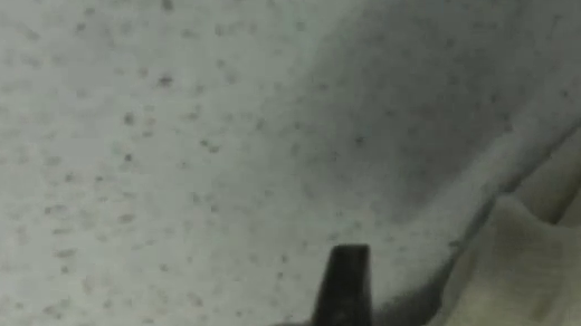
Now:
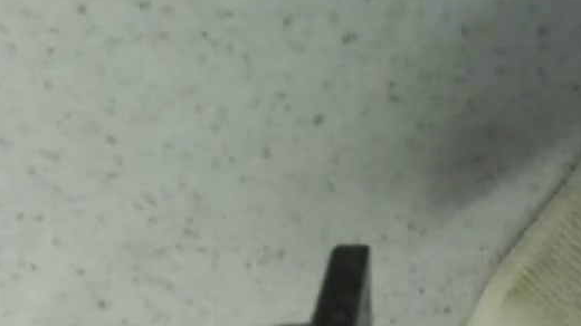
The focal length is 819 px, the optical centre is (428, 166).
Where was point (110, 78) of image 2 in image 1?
out of view
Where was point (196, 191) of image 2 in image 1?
out of view
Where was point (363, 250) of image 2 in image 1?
on the gripper
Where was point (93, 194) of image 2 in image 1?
out of view
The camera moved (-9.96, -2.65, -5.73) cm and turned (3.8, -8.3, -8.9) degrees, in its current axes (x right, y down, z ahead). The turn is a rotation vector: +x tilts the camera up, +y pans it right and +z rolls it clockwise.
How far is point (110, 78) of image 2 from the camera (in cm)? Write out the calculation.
In image 1: out of view, so can't triangulate
Estimated depth ≈ 16.6 cm
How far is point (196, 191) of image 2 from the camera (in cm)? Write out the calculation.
In image 1: out of view, so can't triangulate
Estimated depth ≈ 18.3 cm
